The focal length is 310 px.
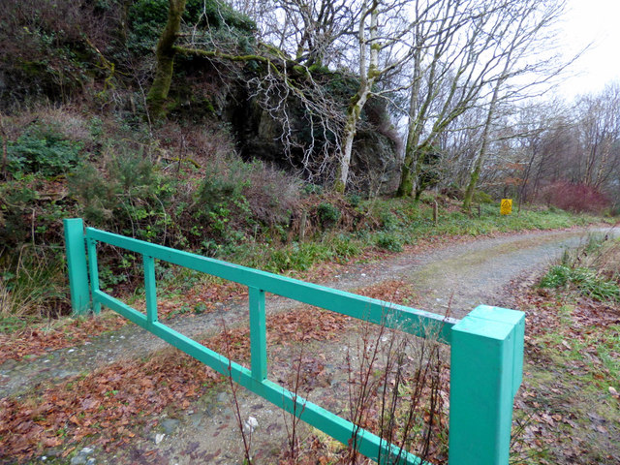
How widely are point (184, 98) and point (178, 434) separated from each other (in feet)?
36.4

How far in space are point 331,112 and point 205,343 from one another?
30.5 ft

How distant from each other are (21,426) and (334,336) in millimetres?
2863

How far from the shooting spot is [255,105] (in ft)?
40.8

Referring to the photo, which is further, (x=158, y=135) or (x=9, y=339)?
(x=158, y=135)

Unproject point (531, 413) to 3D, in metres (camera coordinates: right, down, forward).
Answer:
(1.83, 1.49, 2.53)

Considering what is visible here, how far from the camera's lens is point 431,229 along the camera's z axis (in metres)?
11.9

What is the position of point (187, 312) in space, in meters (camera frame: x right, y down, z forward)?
(-1.76, 1.15, 4.41)

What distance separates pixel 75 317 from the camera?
12.6 ft

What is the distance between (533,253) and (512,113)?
23.5 feet

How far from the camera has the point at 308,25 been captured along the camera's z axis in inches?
442

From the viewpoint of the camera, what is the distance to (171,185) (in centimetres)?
588

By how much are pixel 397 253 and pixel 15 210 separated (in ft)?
26.7

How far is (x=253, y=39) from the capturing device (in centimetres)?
1147

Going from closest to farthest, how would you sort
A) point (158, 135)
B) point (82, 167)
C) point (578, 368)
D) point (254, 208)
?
1. point (578, 368)
2. point (82, 167)
3. point (254, 208)
4. point (158, 135)

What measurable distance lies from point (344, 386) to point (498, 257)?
7.71 m

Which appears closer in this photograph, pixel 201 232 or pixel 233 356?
pixel 233 356

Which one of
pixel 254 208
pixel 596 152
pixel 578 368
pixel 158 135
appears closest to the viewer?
pixel 578 368

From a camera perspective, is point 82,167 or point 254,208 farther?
point 254,208

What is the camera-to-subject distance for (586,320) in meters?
4.38

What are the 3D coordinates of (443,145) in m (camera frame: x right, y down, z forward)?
(9.58, -6.24, 22.03)

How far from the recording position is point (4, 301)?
12.5ft

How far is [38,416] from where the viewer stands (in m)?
2.33
